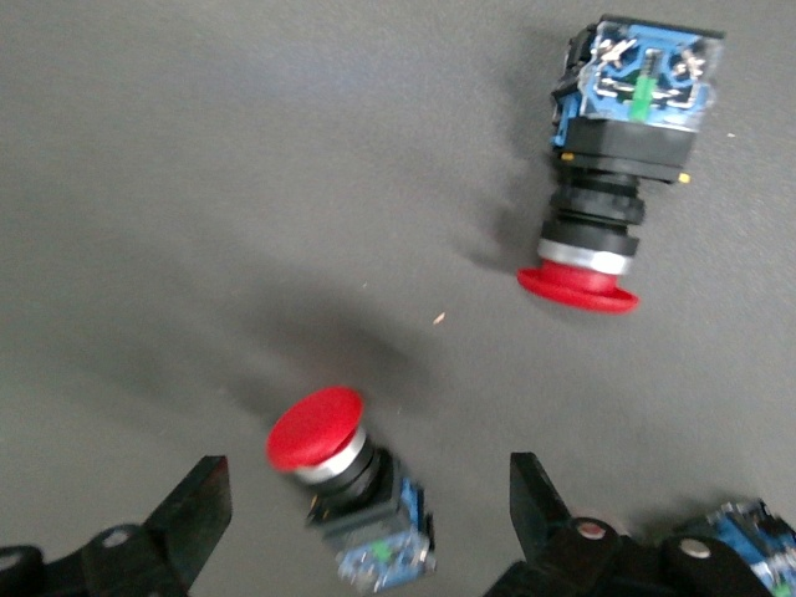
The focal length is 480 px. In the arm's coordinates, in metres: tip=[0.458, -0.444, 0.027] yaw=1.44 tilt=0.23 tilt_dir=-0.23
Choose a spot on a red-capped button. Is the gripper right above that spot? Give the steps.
Red-capped button: at (319, 425)
Spot straight below the gripper: (371, 486)
Offset right in the picture ≈ -0.016 m
Offset up in the picture ≈ 0.024 m
Picture right, in the arm's axes = (cos(yaw), sin(yaw)) = (cos(1.44), sin(1.44)) = (0.130, 0.991)
Picture up, in the arm's axes = (-sin(yaw), cos(yaw)) = (-0.991, 0.130)
Move = offset right × picture right + offset up × picture up = -0.016 × (0.130, 0.991) + 0.024 × (-0.991, 0.130) = (-0.026, -0.013) m
Goal = tip + move = (0.458, -0.444) + (-0.026, -0.013) = (0.432, -0.457) m
Distance to move = √((-0.026)² + (-0.013)²) = 0.029 m
Lined up (within 0.02 m)? 0.029 ≥ 0.02, so no
